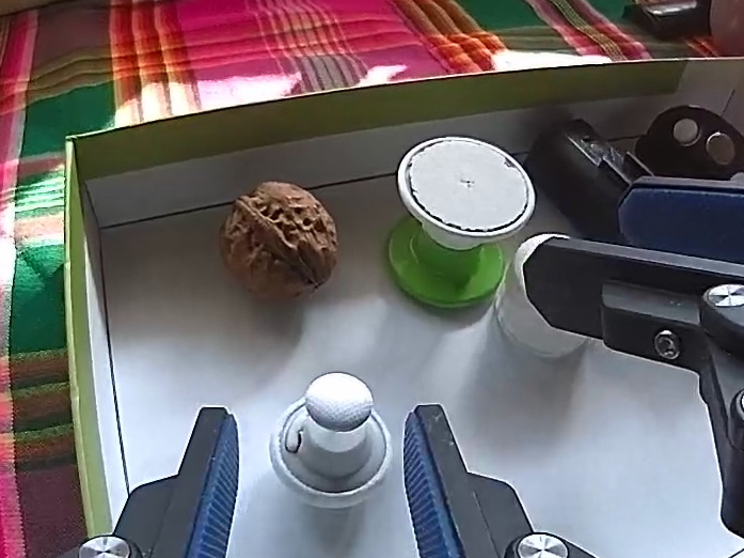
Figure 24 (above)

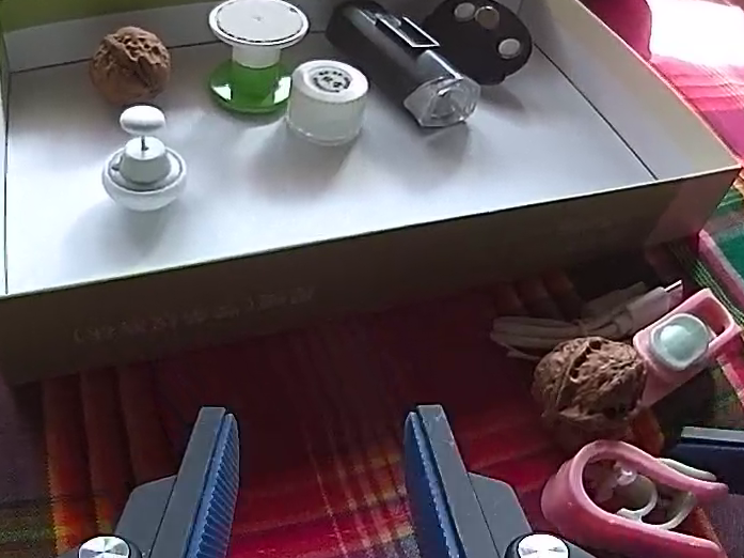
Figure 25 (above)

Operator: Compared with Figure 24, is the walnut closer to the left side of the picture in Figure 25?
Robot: Yes.
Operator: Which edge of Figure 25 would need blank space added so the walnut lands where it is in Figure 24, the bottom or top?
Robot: Top.
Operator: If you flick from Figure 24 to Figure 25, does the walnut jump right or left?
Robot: Left.
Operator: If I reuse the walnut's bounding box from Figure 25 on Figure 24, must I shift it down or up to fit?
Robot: Down.
